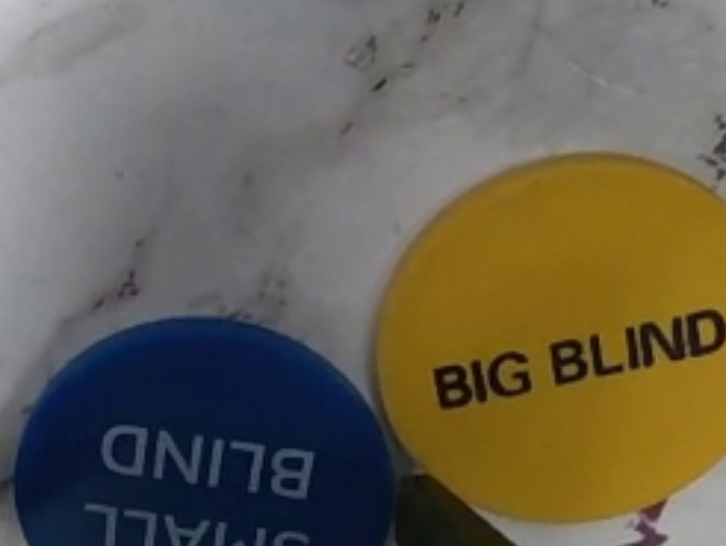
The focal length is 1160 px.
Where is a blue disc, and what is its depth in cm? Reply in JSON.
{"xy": [205, 470], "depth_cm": 14.0}
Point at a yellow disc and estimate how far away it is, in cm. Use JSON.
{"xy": [582, 317], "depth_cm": 13.7}
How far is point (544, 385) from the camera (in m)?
0.14
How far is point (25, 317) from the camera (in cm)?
14.3
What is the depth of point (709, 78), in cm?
12.7
